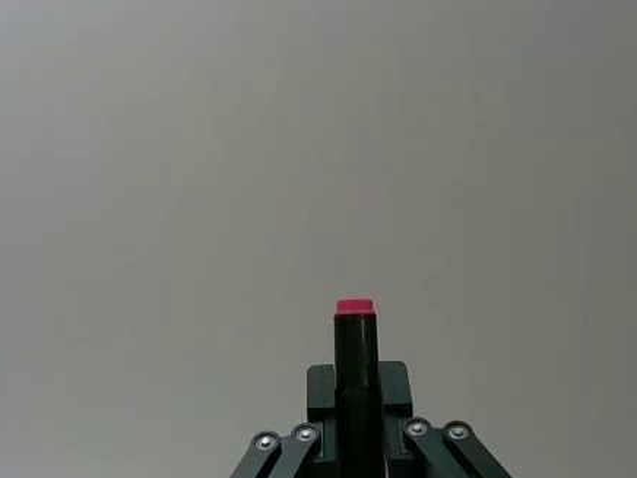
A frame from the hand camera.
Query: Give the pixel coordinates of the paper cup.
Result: Not in this picture.
